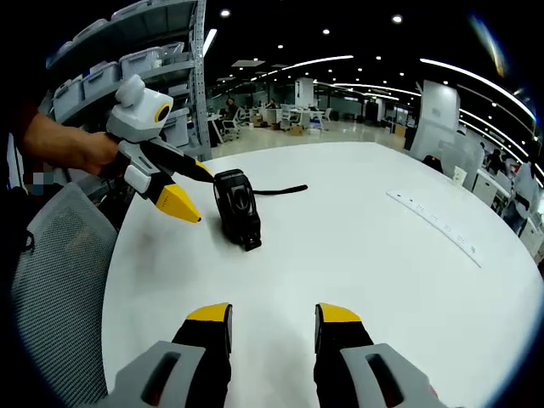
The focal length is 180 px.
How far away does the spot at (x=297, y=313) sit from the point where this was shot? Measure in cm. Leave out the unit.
16.3
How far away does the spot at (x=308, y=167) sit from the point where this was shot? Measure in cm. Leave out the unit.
48.2
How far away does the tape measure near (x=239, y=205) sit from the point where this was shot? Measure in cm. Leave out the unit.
22.4
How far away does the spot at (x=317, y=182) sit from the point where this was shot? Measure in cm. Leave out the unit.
40.5
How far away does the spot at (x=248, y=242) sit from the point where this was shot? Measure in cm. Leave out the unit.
23.6
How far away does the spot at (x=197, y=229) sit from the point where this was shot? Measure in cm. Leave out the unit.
27.3
